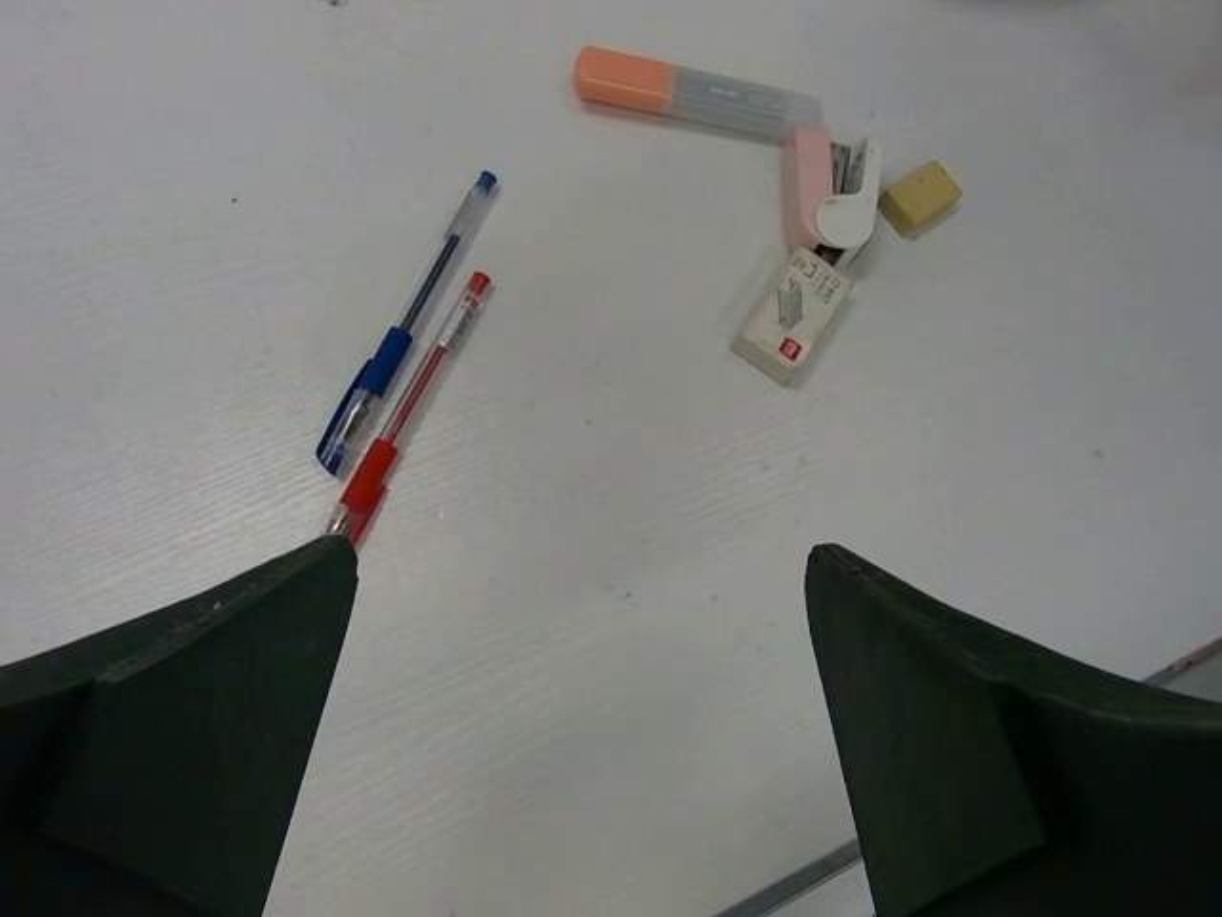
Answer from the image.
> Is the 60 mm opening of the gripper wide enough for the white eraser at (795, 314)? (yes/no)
Yes.
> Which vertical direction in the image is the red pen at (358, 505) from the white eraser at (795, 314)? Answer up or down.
down
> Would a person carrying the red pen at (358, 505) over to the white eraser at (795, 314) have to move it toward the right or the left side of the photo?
right
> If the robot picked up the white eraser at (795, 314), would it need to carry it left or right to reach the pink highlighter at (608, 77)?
left
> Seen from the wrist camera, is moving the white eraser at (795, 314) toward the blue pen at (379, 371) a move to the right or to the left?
left
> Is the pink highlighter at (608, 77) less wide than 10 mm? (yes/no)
No.
